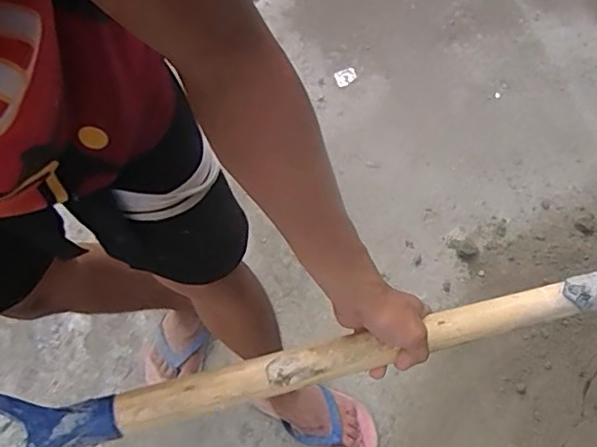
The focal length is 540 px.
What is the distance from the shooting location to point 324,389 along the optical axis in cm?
99.2

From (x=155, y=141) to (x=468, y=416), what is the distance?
73.5 centimetres

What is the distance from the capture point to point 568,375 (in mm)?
917

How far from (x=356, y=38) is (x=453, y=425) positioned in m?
1.083

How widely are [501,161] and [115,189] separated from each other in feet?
3.086

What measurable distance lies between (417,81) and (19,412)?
119.2 cm

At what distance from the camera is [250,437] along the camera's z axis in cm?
101.9

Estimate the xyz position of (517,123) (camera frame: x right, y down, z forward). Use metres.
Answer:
(0.547, -0.248, 1.264)

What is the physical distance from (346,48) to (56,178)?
1204 millimetres

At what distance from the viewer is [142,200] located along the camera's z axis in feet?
1.826

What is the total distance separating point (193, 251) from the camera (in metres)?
0.617

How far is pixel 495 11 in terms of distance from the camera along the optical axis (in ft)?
4.799

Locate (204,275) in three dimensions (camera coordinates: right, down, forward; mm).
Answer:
(-100, 62, 646)

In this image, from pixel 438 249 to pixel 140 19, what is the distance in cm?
93.6

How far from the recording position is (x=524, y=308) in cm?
51.7

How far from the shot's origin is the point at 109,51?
1.380ft

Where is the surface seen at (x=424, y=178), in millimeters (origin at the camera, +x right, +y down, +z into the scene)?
(305, -104, 1234)

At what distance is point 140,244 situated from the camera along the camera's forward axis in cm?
59.3
